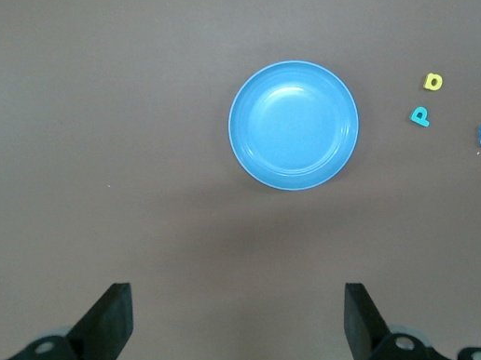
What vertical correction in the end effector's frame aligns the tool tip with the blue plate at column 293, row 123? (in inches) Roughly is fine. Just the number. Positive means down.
-3
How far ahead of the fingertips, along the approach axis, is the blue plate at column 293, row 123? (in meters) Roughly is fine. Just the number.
0.41
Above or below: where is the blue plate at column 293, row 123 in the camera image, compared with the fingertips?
above
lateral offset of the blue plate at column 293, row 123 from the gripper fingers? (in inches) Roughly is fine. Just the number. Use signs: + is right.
+2
